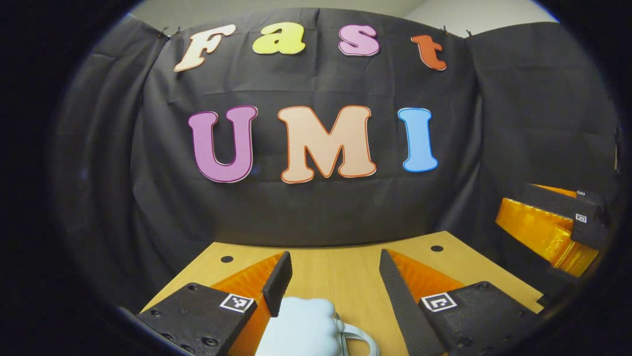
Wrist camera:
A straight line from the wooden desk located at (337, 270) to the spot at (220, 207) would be 0.51 m long.
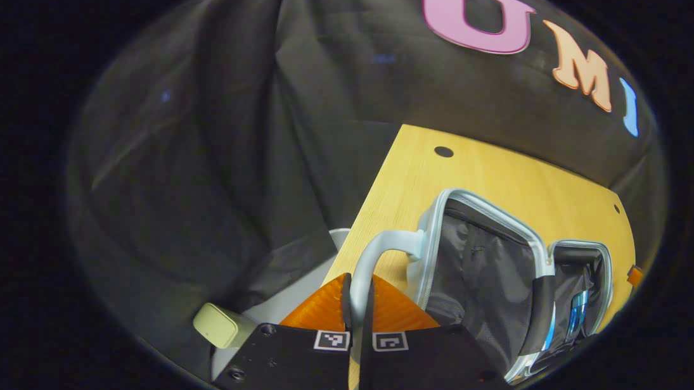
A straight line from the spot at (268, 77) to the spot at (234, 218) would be 0.46 m long.
